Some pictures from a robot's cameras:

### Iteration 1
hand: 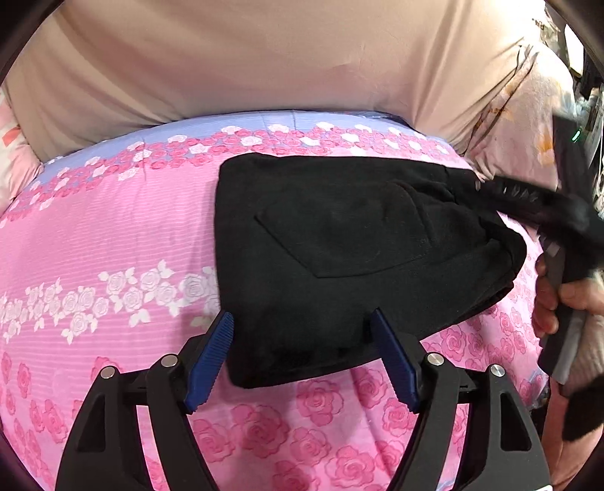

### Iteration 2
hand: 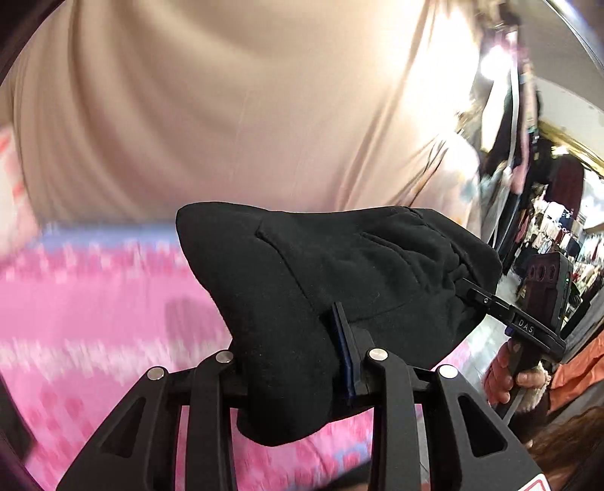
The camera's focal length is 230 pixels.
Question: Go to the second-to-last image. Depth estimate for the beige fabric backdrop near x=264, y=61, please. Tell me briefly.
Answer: 29.8 centimeters from the camera.

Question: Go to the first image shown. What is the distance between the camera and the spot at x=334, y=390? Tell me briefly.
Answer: Somewhere near 14.5 centimeters.

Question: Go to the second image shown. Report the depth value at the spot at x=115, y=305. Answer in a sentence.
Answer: It's 31.5 centimeters away.

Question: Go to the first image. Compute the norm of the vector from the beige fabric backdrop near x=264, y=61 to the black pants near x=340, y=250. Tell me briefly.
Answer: Just about 36.7 centimeters.

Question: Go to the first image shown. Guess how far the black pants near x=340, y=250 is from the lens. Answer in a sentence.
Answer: It's 17.5 centimeters away.

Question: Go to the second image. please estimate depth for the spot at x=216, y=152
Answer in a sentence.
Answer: The camera is 43.8 centimeters from the spot at x=216, y=152.

